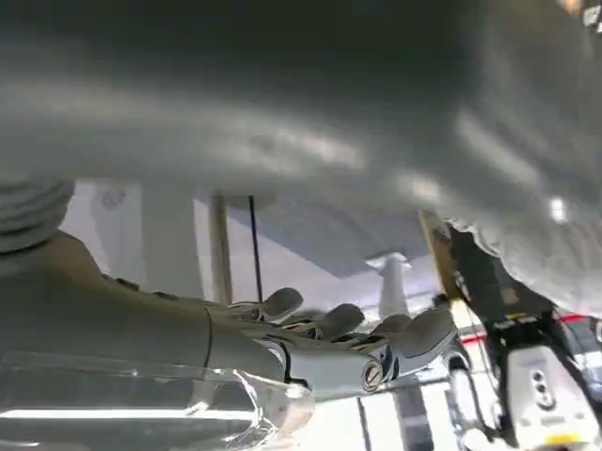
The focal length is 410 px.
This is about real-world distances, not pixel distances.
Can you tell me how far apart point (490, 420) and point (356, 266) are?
2245mm

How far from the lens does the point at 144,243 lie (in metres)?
1.037

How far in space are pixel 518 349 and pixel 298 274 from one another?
240.4 centimetres

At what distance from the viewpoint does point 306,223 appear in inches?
108.53

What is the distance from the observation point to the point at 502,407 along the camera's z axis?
1560 mm

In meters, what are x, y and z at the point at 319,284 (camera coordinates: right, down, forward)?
(0.196, 0.602, 4.165)

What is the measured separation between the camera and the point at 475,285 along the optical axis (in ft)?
3.237

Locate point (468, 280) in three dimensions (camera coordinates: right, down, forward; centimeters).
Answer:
(42.3, 13.8, 99.2)

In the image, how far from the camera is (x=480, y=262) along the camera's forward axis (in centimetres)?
98.8

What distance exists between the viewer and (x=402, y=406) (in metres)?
5.326

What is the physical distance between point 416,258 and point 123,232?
3.316 meters

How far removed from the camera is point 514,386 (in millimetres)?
1509

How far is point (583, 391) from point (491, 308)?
0.837 metres

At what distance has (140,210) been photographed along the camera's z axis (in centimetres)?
106.8

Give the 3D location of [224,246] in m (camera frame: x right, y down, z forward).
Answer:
(-0.274, 0.077, 1.499)

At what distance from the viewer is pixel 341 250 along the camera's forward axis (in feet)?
11.086
